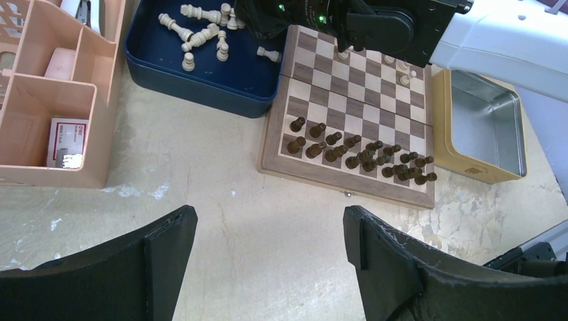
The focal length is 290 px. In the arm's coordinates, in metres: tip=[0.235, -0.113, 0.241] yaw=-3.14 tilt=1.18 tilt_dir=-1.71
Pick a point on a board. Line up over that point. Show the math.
Board: pixel (356, 114)
Going straight down, the gripper lands at: (218, 239)
Gap right in the image ~ 0.190 m
Gap up in the image ~ 0.191 m
Image right, in the arm's axes = (cos(yaw), sin(yaw)) = (cos(-3.14), sin(-3.14)) = (-1.000, -0.002)
Image up, in the arm's axes = (-sin(yaw), cos(yaw)) = (0.002, -1.000)
Move = gap right * image right + gap up * image up = 0.190 * (-1.000, -0.002) + 0.191 * (0.002, -1.000) = (-0.190, -0.191) m
Target = tip + move = (0.235, -0.113) + (-0.190, -0.191) = (0.045, -0.304) m
Distance to move = sqrt((-0.190)**2 + (-0.191)**2) = 0.269 m
Lined up before moving (within 0.02 m)? 0.269 >= 0.02, so no
